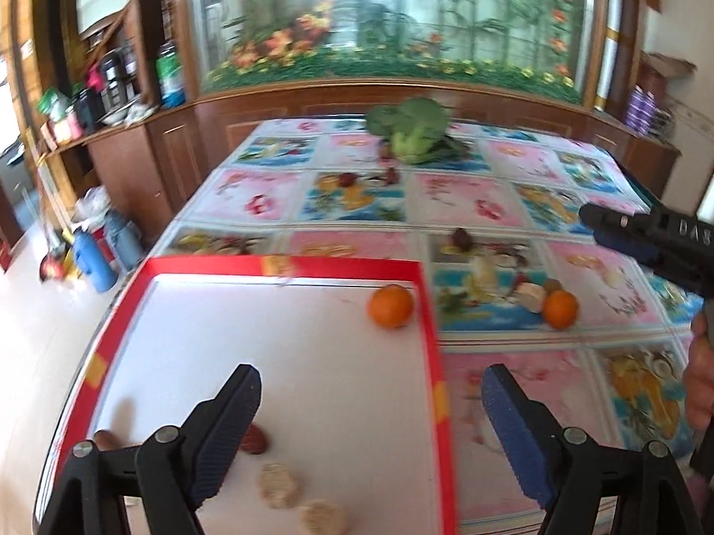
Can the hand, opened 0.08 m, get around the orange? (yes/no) yes
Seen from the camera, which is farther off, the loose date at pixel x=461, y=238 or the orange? loose date
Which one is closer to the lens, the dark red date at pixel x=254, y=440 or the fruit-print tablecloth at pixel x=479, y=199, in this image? dark red date
